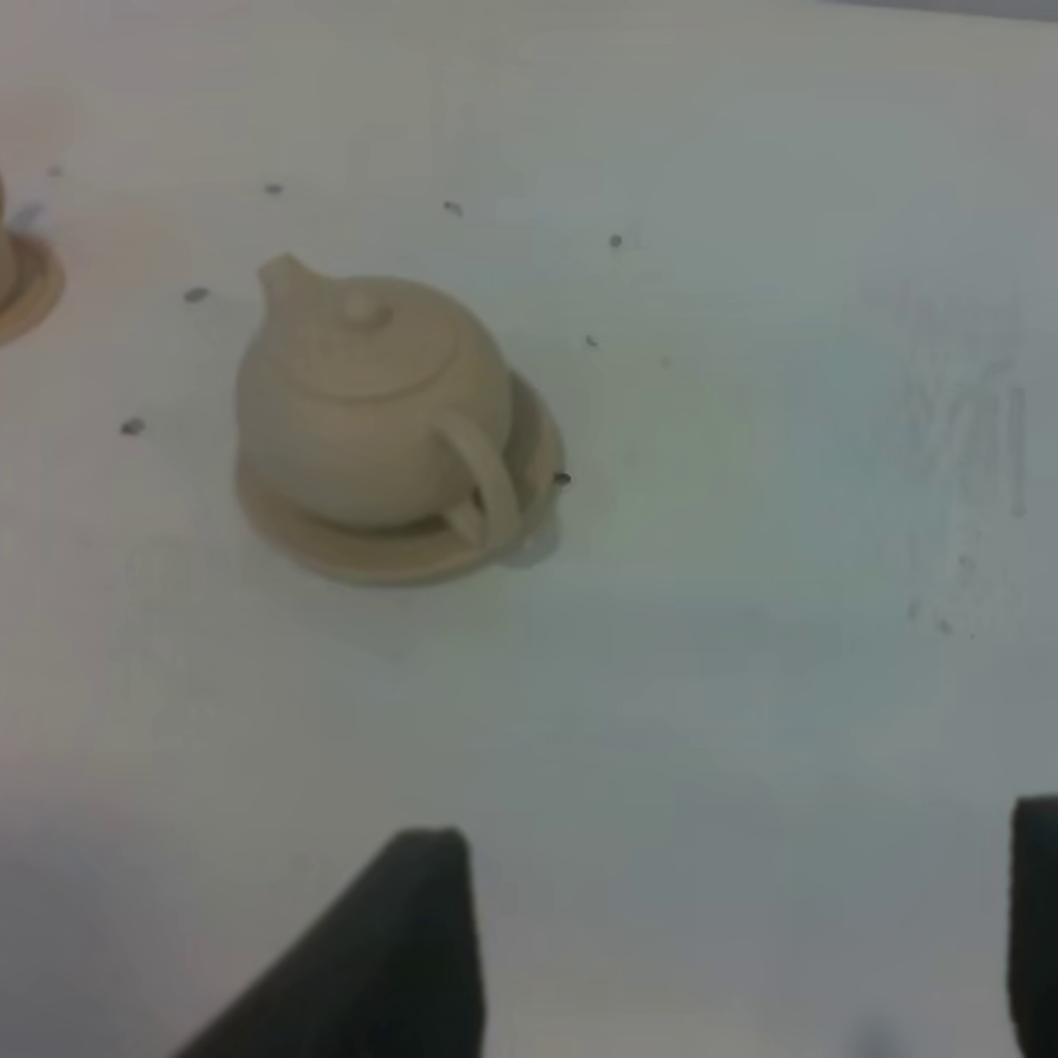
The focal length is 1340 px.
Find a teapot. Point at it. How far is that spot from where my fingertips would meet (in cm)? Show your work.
Where the fingertips would meet: at (707, 865), depth ≈ 12.0 cm
Teapot: at (373, 380), depth ≈ 40.5 cm
Forward = object depth − fingertip depth = 40.5 − 12.0 = 28.5 cm
Right of the fingertips ≈ -9.5 cm
Down from the fingertips ≈ -7.5 cm
Straight-line distance = √(forward² + right² + down²) = √(28.5² + (-9.5)² + (-7.5)²) = 31.0 cm
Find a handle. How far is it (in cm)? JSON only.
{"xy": [466, 439], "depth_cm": 41.2}
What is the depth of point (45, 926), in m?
0.365
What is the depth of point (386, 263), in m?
0.537
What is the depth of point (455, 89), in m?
0.614
